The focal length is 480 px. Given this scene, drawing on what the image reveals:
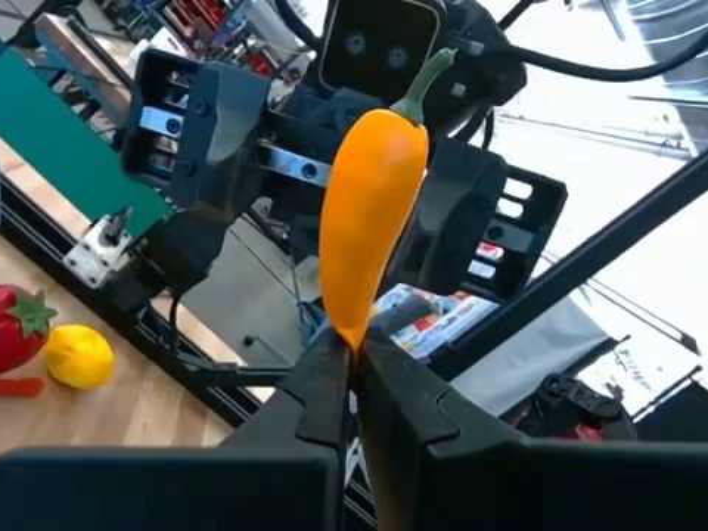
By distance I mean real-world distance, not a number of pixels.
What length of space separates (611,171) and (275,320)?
271.7 centimetres

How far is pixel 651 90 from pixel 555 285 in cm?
281.2

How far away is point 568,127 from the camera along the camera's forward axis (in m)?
3.919

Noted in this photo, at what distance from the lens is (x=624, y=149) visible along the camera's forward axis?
3570 millimetres

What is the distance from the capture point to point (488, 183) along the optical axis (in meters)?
0.185

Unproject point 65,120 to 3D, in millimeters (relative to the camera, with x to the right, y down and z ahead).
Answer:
(-815, -412, 1276)

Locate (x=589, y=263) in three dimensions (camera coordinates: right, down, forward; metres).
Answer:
(0.304, -0.003, 0.651)

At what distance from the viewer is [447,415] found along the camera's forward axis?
66 mm

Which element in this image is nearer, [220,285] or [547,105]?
[220,285]

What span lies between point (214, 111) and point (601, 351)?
2.900m

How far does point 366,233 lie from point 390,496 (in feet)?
0.157

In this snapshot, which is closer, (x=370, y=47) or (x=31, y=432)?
(x=370, y=47)

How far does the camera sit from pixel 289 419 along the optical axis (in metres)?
0.063

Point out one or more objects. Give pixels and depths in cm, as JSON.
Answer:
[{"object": "orange pepper", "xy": [369, 207], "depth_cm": 9.5}]

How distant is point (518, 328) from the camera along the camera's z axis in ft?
2.180

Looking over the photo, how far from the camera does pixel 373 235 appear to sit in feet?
0.317

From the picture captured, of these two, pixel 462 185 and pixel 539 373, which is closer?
pixel 462 185

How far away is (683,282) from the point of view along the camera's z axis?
3.626 metres
